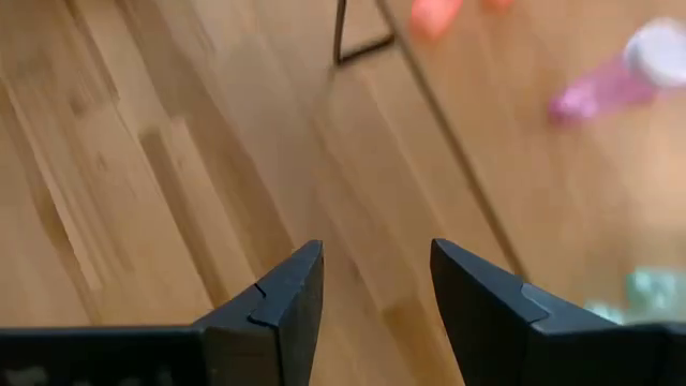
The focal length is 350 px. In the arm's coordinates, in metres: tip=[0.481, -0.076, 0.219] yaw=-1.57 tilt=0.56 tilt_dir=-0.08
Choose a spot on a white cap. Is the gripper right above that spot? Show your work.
White cap: pixel (656, 47)
Going straight down, the gripper lands at: (349, 260)
Gap right in the picture ~ 0.120 m
Gap up in the picture ~ 0.086 m
Picture right, in the arm's axes = (cos(yaw), sin(yaw)) = (cos(-1.57), sin(-1.57)) = (0.001, -1.000)
Picture up, in the arm's axes = (-sin(yaw), cos(yaw)) = (1.000, 0.001)
Move = gap right * picture right + gap up * picture up = 0.120 * (0.001, -1.000) + 0.086 * (1.000, 0.001) = (0.086, -0.120) m
New position = tip + move = (0.481, -0.076) + (0.086, -0.120) = (0.567, -0.196) m
Distance to move = sqrt(0.086**2 + (-0.120)**2) = 0.148 m
Lined up (within 0.02 m)? 0.148 >= 0.02, so no
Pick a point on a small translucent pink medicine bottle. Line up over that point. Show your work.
Small translucent pink medicine bottle: pixel (646, 71)
Going straight down, the gripper lands at: (349, 260)
Gap right in the picture ~ 0.115 m
Gap up in the picture ~ 0.076 m
Picture right, in the arm's axes = (cos(yaw), sin(yaw)) = (cos(-1.57), sin(-1.57)) = (0.001, -1.000)
Picture up, in the arm's axes = (-sin(yaw), cos(yaw)) = (1.000, 0.001)
Move = gap right * picture right + gap up * picture up = 0.115 * (0.001, -1.000) + 0.076 * (1.000, 0.001) = (0.076, -0.115) m
New position = tip + move = (0.481, -0.076) + (0.076, -0.115) = (0.557, -0.191) m
Distance to move = sqrt(0.076**2 + (-0.115)**2) = 0.138 m
Lined up to begin with (within 0.02 m)? 0.138 >= 0.02, so no
